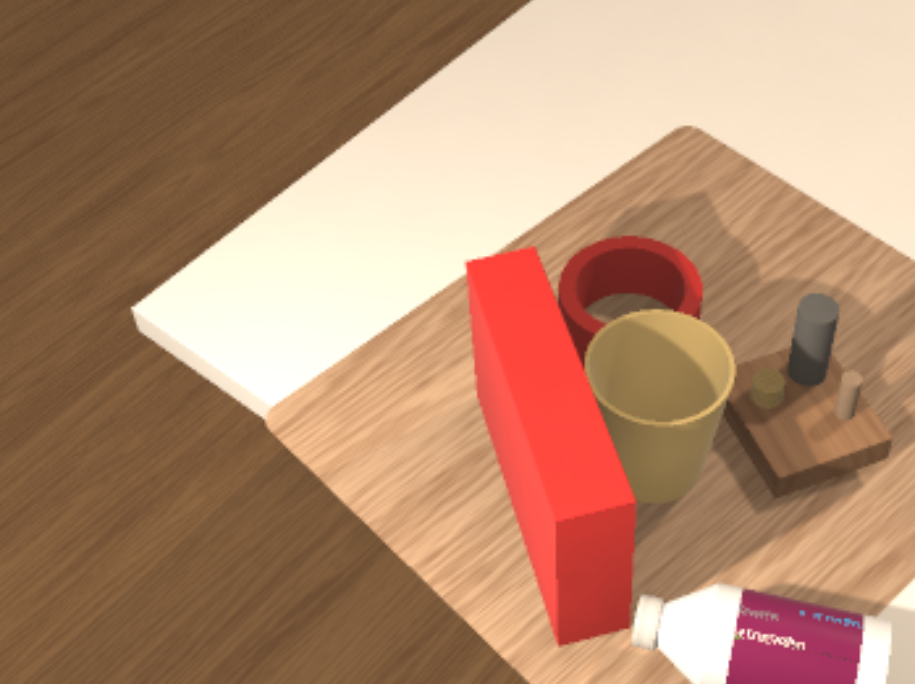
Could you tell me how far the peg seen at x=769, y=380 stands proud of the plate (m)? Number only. 0.016
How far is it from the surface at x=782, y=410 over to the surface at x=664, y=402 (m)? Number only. 0.077
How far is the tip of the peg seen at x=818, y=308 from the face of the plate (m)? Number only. 0.064
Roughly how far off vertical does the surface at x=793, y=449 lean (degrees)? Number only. 90
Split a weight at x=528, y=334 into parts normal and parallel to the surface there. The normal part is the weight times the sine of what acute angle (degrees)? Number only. 90
